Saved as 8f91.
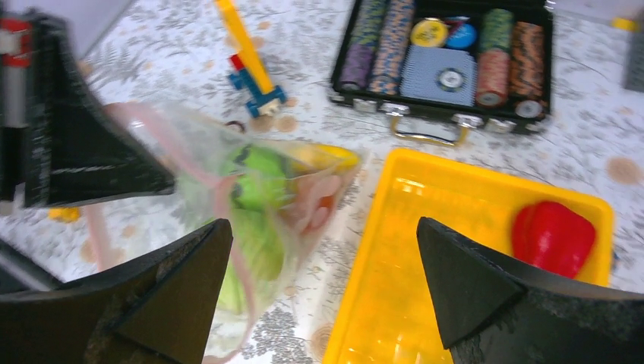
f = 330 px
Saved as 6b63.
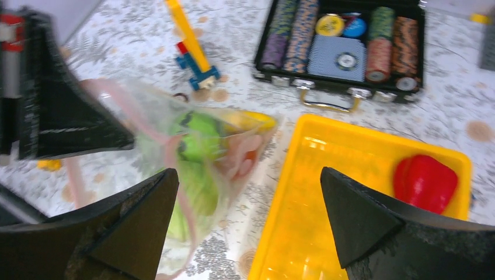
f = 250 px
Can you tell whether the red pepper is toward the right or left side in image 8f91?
right
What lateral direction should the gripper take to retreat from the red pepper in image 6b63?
left
